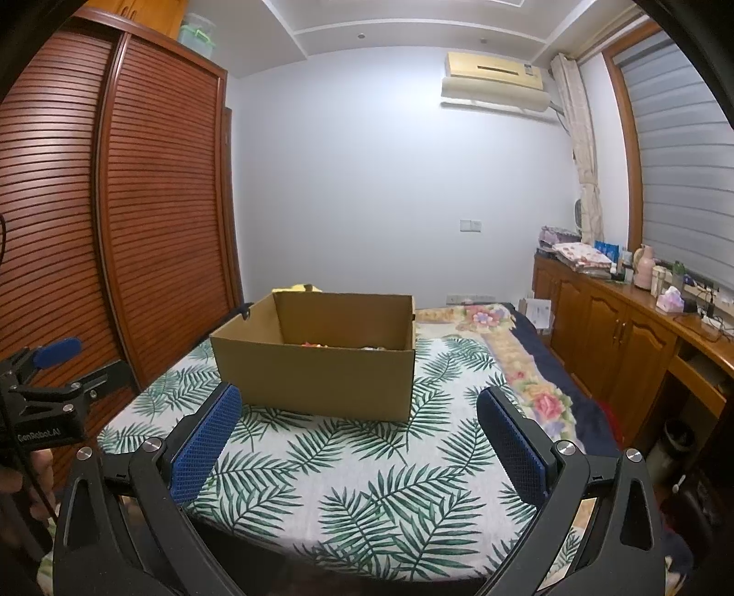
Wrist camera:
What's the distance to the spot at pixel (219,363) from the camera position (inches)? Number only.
16.0
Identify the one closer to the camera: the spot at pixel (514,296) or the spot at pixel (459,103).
spot at pixel (459,103)
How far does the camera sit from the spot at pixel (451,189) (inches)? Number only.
77.4
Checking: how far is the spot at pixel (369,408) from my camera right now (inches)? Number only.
15.1
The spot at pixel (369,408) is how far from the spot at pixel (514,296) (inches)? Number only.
87.9
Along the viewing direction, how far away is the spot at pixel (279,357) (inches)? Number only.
14.8
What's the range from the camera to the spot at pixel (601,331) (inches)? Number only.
44.3
